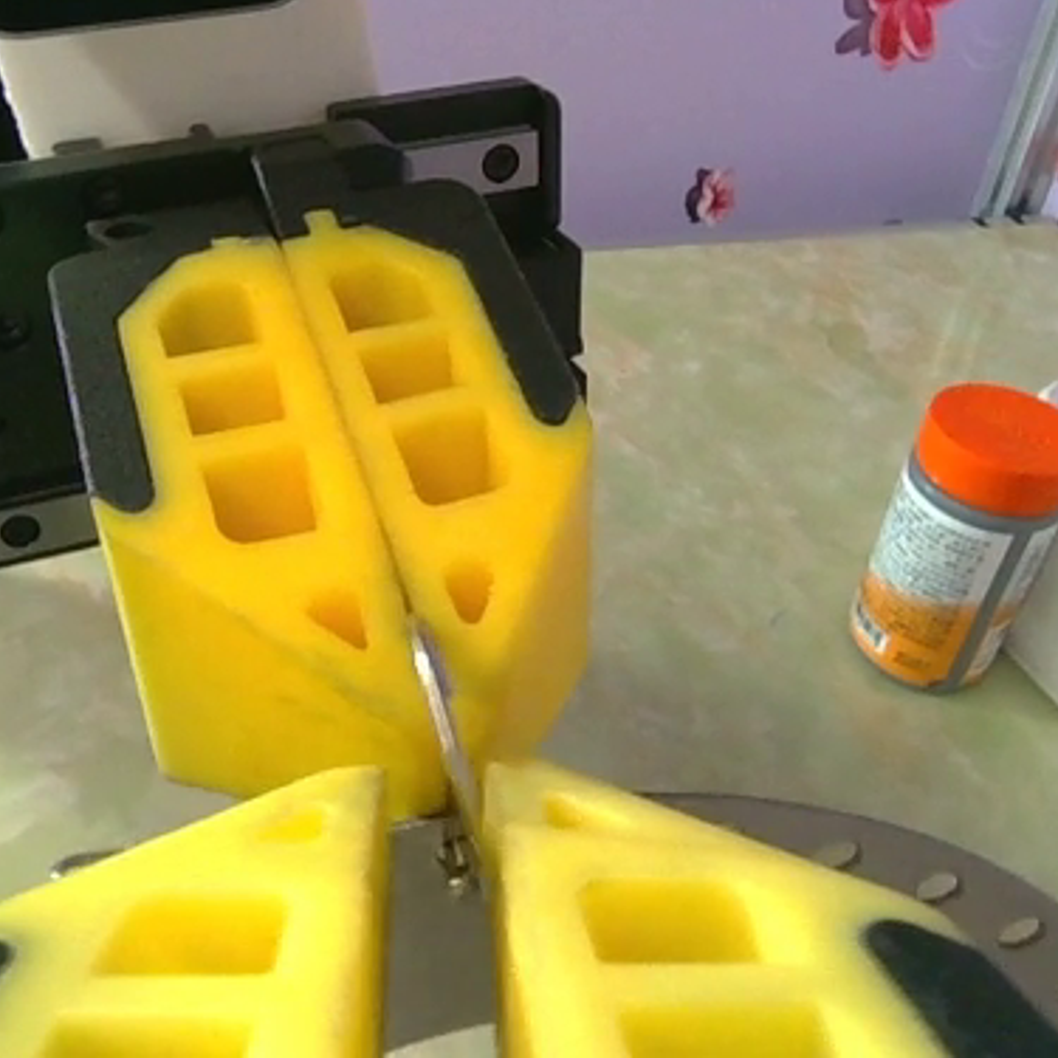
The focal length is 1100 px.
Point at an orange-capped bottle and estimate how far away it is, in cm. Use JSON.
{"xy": [1000, 464], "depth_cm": 35.3}
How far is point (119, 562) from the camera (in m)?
0.10
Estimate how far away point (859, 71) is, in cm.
74.8
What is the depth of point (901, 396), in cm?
56.8
